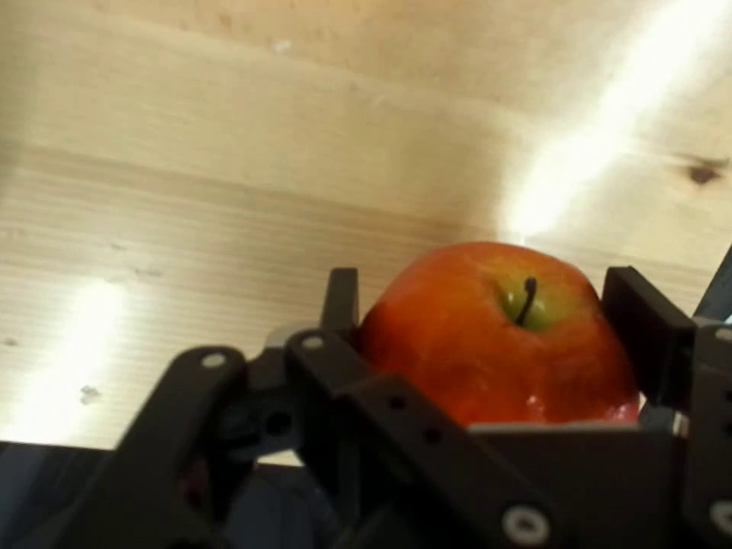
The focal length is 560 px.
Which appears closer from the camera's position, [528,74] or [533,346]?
[533,346]

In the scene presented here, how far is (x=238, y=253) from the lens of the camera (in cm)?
20.1

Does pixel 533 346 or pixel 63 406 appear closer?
pixel 533 346

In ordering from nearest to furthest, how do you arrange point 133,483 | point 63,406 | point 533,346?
point 133,483 → point 533,346 → point 63,406

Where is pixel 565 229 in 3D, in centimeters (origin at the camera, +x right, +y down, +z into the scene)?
(7.5, -1.7, 20.8)

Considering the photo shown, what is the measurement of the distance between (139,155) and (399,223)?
0.089 m

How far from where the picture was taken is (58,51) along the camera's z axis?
16.8 cm

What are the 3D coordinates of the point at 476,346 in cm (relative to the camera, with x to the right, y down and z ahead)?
(2.6, 1.7, 13.0)

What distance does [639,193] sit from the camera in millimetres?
204

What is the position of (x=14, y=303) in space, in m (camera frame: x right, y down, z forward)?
(-0.123, 0.010, 0.203)

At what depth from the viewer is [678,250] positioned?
216 millimetres

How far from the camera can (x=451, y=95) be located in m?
0.183

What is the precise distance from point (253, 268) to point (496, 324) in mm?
102

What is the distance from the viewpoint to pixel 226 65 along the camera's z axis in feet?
0.569

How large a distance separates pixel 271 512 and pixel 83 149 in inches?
51.14

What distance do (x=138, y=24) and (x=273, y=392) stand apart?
0.121 meters

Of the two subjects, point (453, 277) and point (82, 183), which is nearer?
point (453, 277)

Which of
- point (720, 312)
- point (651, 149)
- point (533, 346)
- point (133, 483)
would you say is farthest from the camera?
point (720, 312)

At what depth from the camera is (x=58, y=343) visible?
21.1cm

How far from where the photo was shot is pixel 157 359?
218 millimetres

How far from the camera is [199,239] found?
0.198 metres

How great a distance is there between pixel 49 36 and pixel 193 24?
0.041 m

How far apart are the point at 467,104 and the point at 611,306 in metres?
0.080
